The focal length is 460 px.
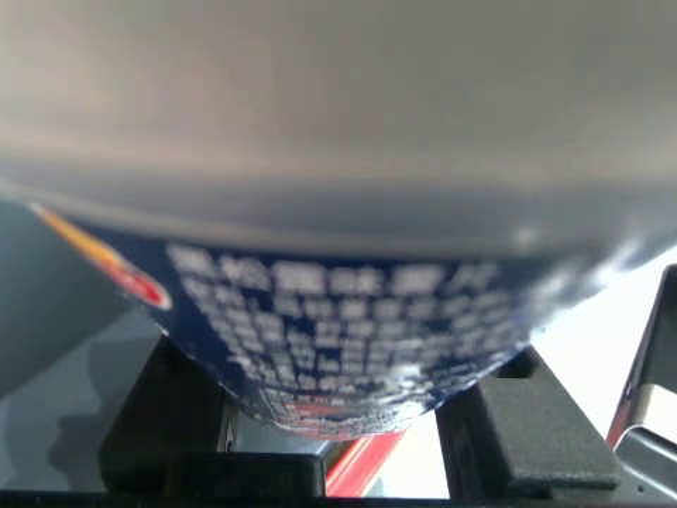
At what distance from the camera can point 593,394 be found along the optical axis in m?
0.460

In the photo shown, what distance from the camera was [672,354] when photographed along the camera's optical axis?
0.463 meters

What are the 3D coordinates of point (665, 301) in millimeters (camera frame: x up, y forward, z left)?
(-50, 515, -340)

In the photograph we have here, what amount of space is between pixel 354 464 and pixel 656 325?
0.410 metres

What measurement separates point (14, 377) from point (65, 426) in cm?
3.8

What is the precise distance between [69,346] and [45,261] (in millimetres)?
63

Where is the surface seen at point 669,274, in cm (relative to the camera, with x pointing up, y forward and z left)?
(-2.3, 54.5, -36.5)

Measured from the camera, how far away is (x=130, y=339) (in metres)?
0.241

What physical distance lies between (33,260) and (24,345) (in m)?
0.058

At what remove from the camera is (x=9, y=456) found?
189mm

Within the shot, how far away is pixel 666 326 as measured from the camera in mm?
487

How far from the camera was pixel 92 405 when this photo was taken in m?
0.214

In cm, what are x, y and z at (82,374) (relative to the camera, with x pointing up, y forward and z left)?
(-6.2, 22.2, 13.0)

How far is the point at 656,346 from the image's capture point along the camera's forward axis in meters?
0.472

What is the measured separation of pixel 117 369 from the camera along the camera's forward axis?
0.229 meters

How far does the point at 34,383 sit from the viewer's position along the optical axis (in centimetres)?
21.3
